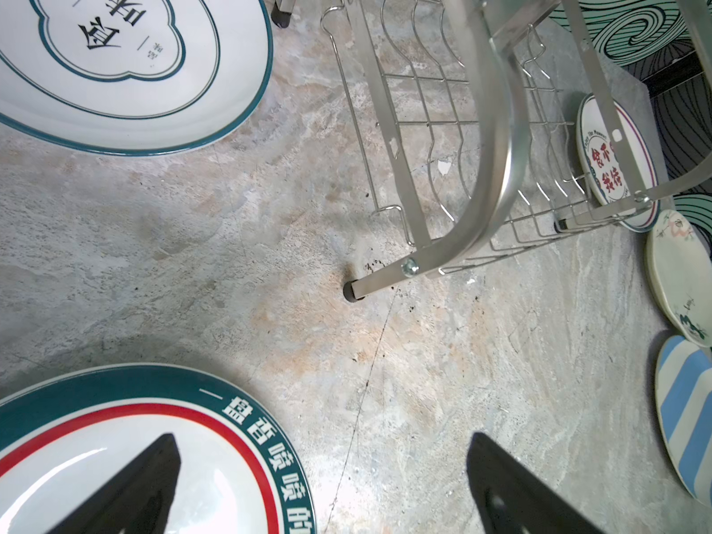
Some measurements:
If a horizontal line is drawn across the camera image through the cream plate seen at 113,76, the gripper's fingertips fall below it.
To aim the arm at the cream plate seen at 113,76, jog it 13.0 centimeters left and 10.7 centimeters up.
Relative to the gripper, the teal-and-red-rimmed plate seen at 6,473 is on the left.
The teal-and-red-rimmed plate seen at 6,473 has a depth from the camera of 13.9 centimeters.
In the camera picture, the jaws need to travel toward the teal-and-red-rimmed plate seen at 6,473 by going down.
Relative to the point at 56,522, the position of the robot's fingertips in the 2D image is higher.
